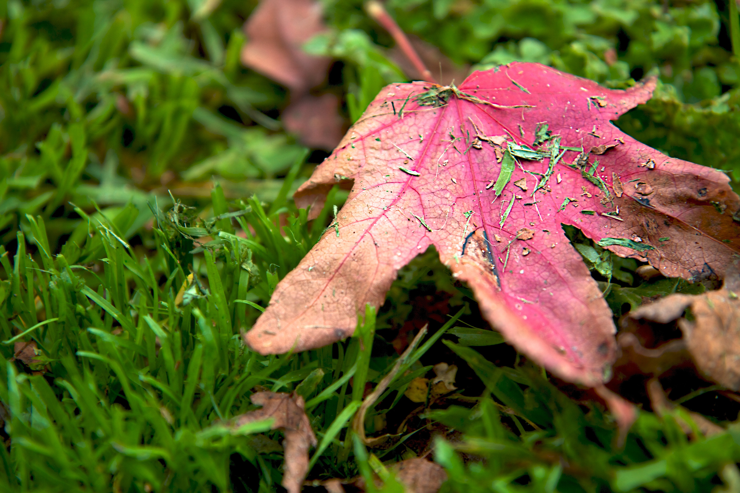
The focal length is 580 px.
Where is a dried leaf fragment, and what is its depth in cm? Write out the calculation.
Position in the image: (670, 407)
Edge pixels: (647, 390), (716, 434)
Size in the image = sqrt((716 - 647)^2 + (434 - 390)^2) = 82 px
Physical size: about 1.9 cm
Depth = focal length * physical size / size in the image = 580 * 1.9 / 82 = 13.4 cm
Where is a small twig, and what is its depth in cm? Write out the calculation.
Position in the image: (382, 389)
Edge pixels: (355, 432), (425, 325)
Size in the image = sqrt((425 - 355)^2 + (432 - 325)^2) = 128 px
Physical size: about 3.5 cm
Depth = focal length * physical size / size in the image = 580 * 3.5 / 128 = 15.9 cm
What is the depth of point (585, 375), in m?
0.135
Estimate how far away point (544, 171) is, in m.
0.177
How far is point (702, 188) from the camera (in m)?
0.164
